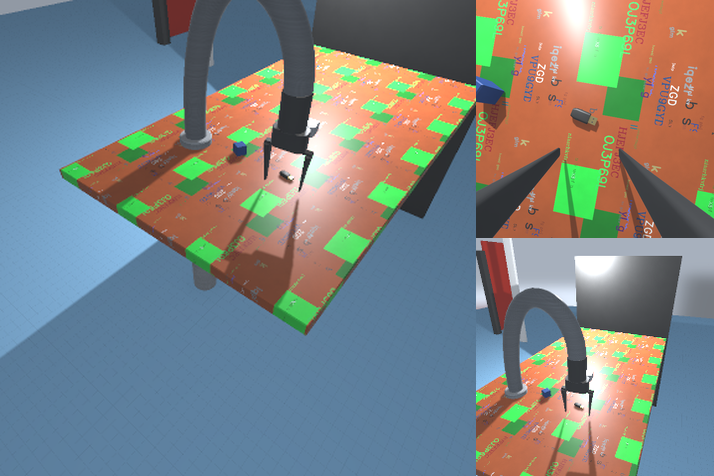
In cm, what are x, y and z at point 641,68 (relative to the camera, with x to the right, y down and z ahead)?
(7.2, -8.0, 13.0)

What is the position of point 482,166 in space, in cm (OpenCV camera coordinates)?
(-18.9, 8.0, 13.9)

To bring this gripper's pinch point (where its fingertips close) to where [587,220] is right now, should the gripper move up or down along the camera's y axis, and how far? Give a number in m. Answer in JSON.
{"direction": "down", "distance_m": 0.114}

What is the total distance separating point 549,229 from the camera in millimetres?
135

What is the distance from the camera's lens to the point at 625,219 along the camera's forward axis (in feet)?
0.428

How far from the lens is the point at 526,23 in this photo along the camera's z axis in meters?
0.137

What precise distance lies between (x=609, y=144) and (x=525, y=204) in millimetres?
171

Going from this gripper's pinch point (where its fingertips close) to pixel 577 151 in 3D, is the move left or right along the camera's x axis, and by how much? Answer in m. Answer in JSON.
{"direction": "left", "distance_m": 0.020}

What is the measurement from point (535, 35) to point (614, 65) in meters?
0.139

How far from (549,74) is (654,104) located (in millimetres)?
174

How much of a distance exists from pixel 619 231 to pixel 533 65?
0.983 ft

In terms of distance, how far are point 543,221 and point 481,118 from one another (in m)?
0.200

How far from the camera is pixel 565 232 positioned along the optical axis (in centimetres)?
13.4

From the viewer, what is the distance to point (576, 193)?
0.134 meters

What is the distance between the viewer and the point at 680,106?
12.8 cm

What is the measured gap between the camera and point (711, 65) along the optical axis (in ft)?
0.414

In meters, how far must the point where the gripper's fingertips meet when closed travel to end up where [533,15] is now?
0.237

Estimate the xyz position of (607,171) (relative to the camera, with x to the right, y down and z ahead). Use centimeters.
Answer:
(2.1, 8.4, 13.2)

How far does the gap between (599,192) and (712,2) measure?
0.341m

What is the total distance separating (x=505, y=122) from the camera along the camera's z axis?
138mm

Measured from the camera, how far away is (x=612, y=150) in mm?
131

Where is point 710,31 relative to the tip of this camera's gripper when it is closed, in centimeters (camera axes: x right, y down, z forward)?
(18.5, -18.2, 0.6)
